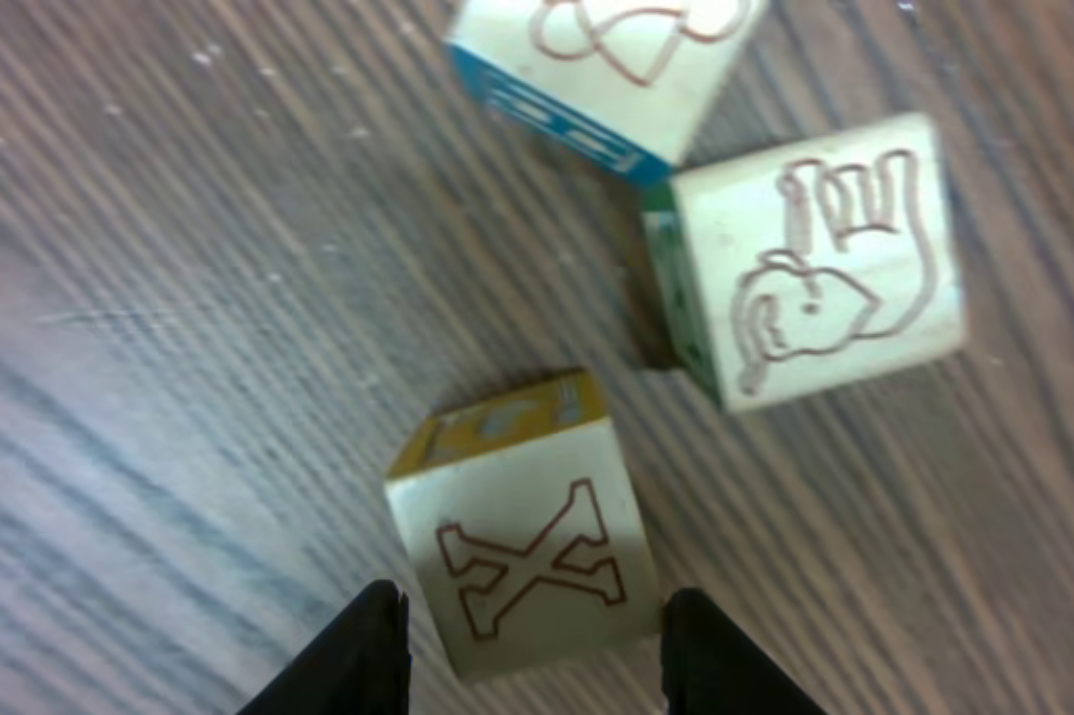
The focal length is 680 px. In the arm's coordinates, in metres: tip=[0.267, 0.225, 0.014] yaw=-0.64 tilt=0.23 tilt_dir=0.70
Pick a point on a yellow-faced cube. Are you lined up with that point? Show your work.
Yellow-faced cube: pixel (509, 488)
Where the gripper would land: (551, 620)
Gap right in the picture ≈ -0.006 m
Gap up in the picture ≈ 0.021 m
Picture right, in the arm's axes = (cos(yaw), sin(yaw)) = (cos(-0.64), sin(-0.64)) = (0.802, -0.597)
Picture up, in the arm's axes = (-sin(yaw), cos(yaw)) = (0.597, 0.802)
Move = gap right × picture right + gap up × picture up = -0.006 × (0.802, -0.597) + 0.021 × (0.597, 0.802) = (0.008, 0.020) m
Goal = tip + move = (0.267, 0.225) + (0.008, 0.020) = (0.275, 0.245) m
Length of the move = √(0.008² + 0.020²) = 0.022 m
Lined up (within 0.02 m)? 0.022 ≥ 0.02, so no
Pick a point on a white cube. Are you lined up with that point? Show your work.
White cube: pixel (797, 232)
Where the gripper would land: (551, 620)
Gap right in the picture ≈ 0.027 m
Gap up in the picture ≈ 0.054 m
Picture right, in the arm's axes = (cos(yaw), sin(yaw)) = (cos(-0.64), sin(-0.64)) = (0.802, -0.597)
Picture up, in the arm's axes = (-sin(yaw), cos(yaw)) = (0.597, 0.802)
Move = gap right × picture right + gap up × picture up = 0.027 × (0.802, -0.597) + 0.054 × (0.597, 0.802) = (0.054, 0.027) m
Goal = tip + move = (0.267, 0.225) + (0.054, 0.027) = (0.321, 0.252) m
Length of the move = √(0.054² + 0.027²) = 0.060 m
Lined up (within 0.02 m)? 0.060 ≥ 0.02, so no
